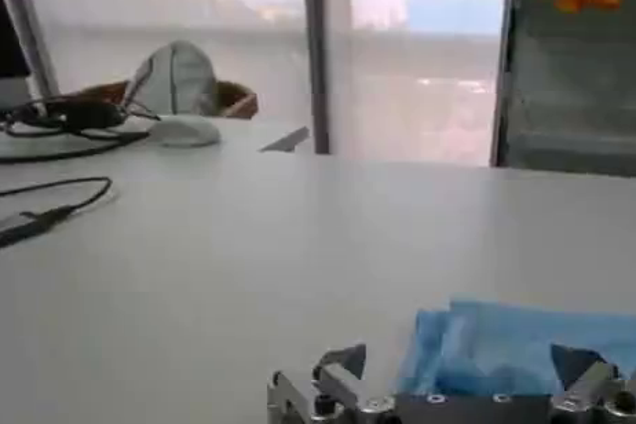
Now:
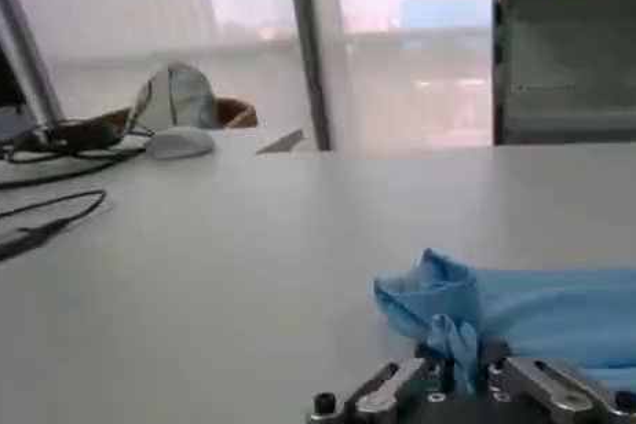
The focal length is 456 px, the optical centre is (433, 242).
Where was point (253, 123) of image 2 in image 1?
[254, 110]
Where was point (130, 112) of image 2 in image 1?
[126, 87]
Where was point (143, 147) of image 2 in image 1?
[147, 132]
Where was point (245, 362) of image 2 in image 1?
[254, 376]
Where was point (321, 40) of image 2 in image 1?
[328, 32]
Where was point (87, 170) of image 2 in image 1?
[90, 150]
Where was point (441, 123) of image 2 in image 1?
[441, 125]
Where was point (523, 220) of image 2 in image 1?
[522, 250]
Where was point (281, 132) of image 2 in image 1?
[287, 129]
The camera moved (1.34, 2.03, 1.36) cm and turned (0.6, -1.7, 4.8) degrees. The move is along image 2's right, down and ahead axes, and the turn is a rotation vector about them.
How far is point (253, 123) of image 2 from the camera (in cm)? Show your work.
Same point in image 1: (254, 110)
Lens distortion: small
Without the rotation = (254, 110) rotated by (-0.6, 1.7, -4.8) degrees = (260, 131)
Disparity in y = 131 - 123 = 8 px, too small to triangulate
Depth by eye ≈ 141.3 cm
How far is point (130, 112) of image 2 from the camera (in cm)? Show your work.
Same point in image 1: (126, 87)
Lens distortion: small
Without the rotation = (126, 87) rotated by (-0.6, 1.7, -4.8) degrees = (135, 120)
Disparity in y = 120 - 112 = 8 px, too small to triangulate
Depth by eye ≈ 150.1 cm
